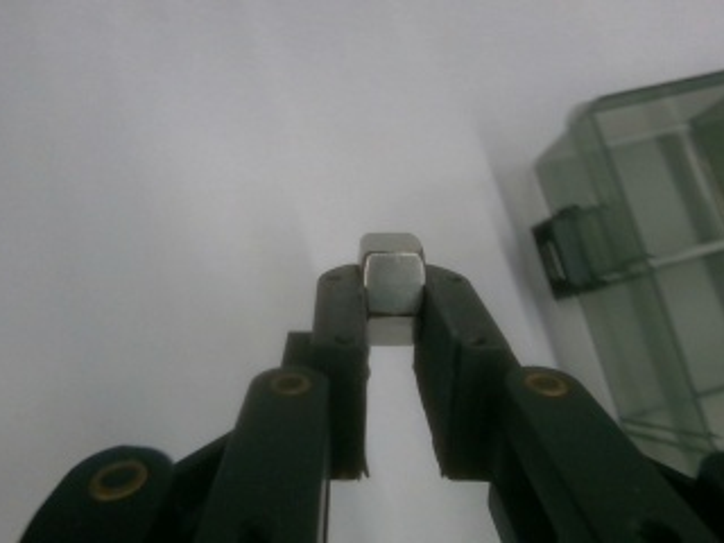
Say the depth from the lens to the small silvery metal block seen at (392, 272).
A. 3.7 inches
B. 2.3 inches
A. 3.7 inches
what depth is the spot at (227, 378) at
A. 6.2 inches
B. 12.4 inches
A. 6.2 inches
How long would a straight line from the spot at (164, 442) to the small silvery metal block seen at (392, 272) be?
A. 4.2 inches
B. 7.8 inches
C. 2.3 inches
A. 4.2 inches
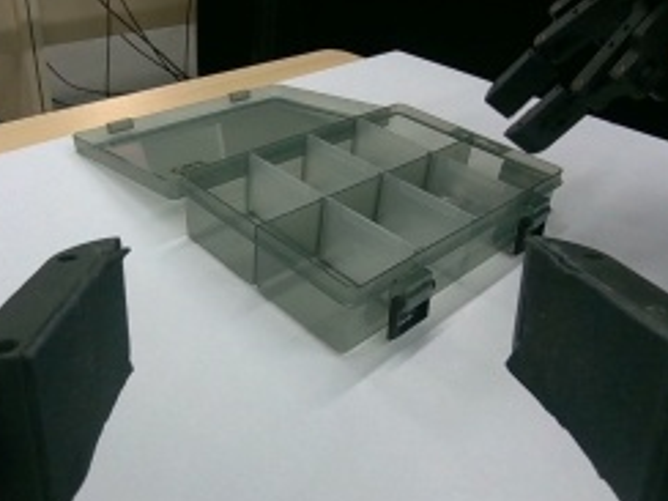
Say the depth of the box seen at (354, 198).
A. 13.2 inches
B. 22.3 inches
A. 13.2 inches
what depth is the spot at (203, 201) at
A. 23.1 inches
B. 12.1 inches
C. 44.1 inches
B. 12.1 inches
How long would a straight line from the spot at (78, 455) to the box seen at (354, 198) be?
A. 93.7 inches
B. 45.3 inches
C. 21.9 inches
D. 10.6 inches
D. 10.6 inches
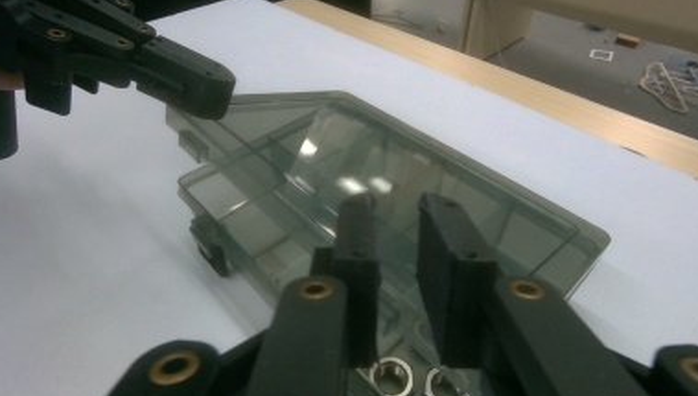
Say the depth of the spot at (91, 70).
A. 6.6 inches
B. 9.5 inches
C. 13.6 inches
A. 6.6 inches
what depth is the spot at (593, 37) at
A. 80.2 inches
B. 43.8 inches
A. 80.2 inches
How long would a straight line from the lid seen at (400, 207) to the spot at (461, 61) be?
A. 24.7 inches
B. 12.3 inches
B. 12.3 inches
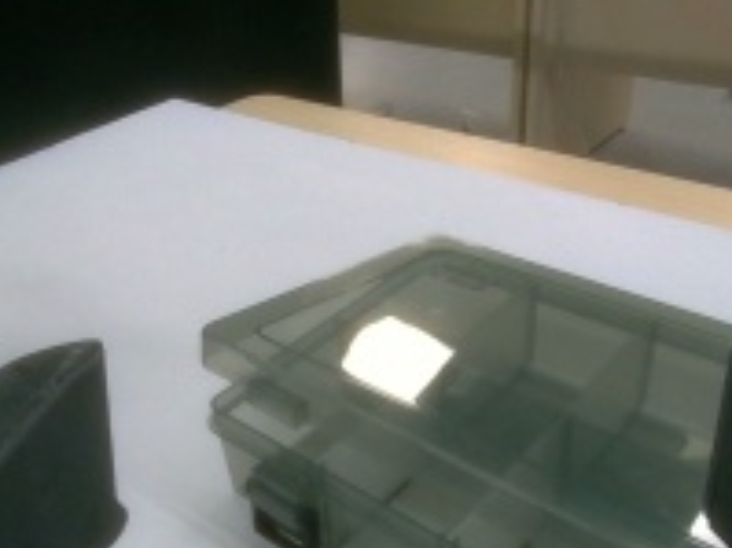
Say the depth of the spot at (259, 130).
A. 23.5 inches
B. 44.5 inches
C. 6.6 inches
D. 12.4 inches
A. 23.5 inches
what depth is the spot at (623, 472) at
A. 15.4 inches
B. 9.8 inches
B. 9.8 inches
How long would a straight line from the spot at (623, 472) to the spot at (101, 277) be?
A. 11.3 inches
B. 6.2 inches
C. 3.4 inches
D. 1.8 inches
A. 11.3 inches
